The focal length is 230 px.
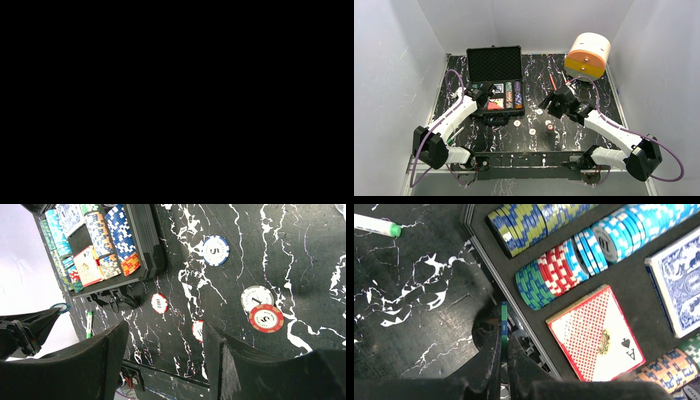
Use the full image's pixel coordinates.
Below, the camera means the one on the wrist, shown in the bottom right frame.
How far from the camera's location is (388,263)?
8.82 inches

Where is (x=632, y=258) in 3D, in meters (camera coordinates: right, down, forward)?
(0.095, -0.039, 0.219)

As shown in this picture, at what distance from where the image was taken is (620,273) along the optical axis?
8.65 inches

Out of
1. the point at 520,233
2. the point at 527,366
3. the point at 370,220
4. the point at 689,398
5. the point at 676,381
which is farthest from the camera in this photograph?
the point at 689,398

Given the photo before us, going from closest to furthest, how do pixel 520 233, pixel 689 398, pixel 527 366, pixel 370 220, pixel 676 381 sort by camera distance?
pixel 527 366
pixel 520 233
pixel 370 220
pixel 676 381
pixel 689 398

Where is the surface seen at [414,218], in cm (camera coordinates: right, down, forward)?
(-11.1, -8.2, 22.1)

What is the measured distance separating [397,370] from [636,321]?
261 millimetres

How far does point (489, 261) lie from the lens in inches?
7.60

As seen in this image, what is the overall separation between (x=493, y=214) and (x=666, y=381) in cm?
22.7

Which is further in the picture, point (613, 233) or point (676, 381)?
point (676, 381)

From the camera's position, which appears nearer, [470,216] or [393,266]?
[470,216]

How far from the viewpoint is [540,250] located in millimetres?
201

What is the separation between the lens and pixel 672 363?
0.24 metres

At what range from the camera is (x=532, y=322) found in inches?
8.31

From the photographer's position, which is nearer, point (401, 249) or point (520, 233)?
point (520, 233)

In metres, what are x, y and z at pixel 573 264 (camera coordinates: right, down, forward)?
(0.038, -0.031, 0.197)

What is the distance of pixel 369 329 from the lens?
23.3cm

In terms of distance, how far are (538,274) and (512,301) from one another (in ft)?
0.10

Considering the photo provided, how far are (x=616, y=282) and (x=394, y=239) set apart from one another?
0.716 feet

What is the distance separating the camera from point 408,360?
0.25 m

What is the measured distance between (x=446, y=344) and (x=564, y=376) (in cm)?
13.3

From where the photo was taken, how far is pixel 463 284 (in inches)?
9.59

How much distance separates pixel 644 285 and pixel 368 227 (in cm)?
26.6
